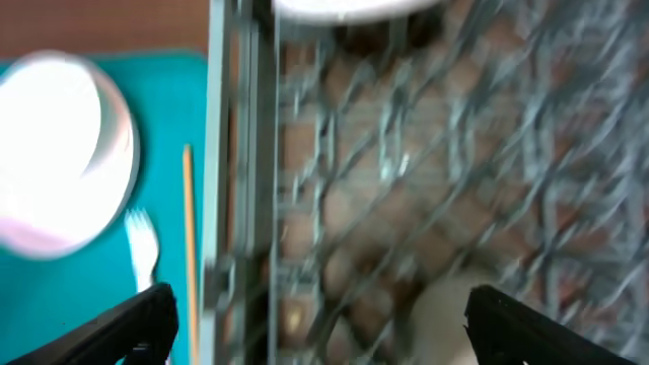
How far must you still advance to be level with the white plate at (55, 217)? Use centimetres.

Roughly 20 cm

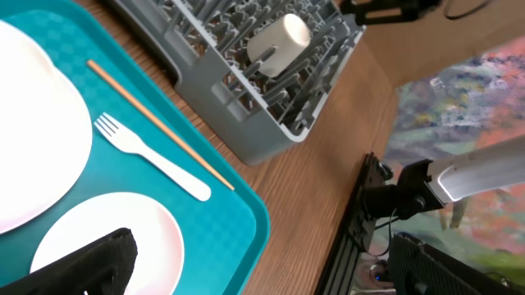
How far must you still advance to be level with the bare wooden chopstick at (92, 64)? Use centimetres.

Roughly 25 cm

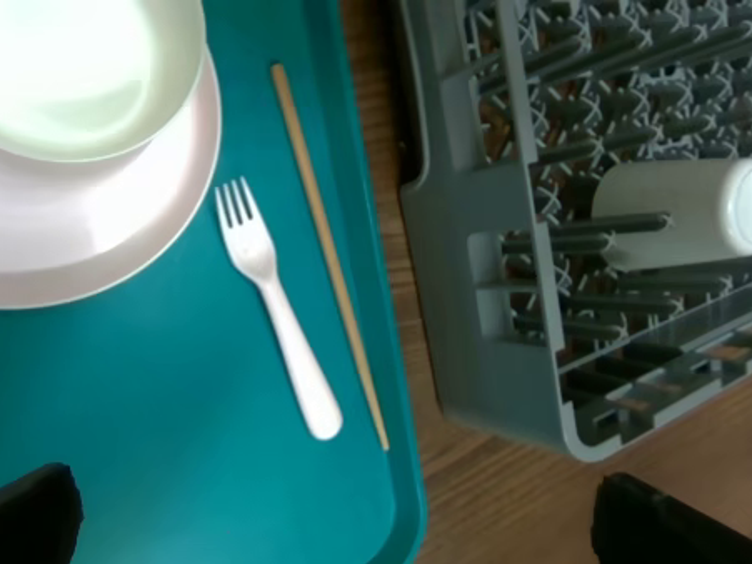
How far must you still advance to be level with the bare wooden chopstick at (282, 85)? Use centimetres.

Roughly 25 cm

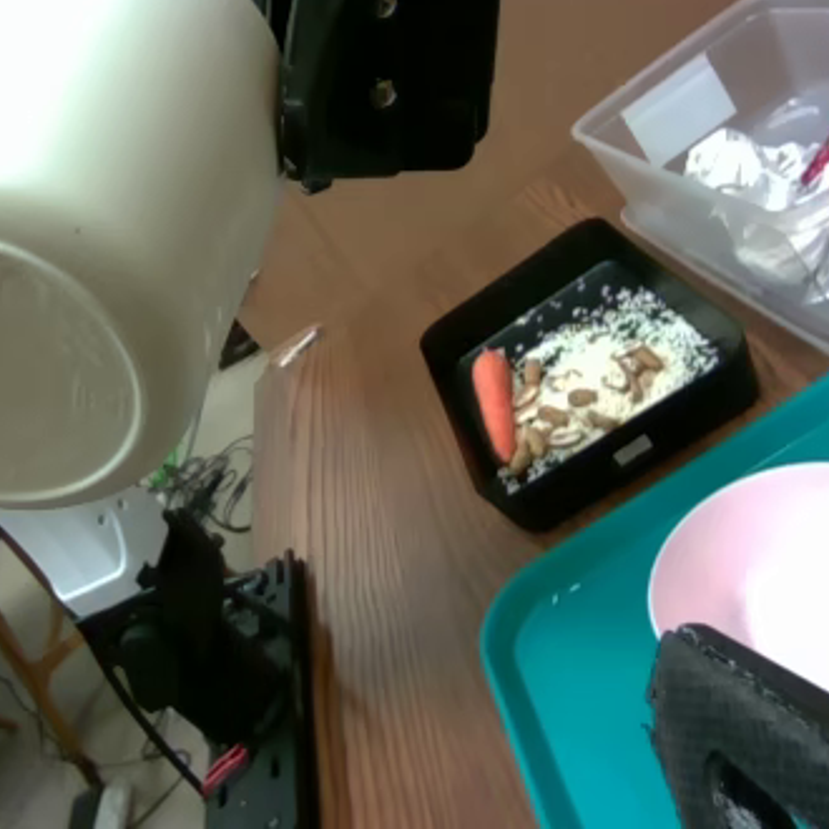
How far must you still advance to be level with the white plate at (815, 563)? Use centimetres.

Roughly 23 cm

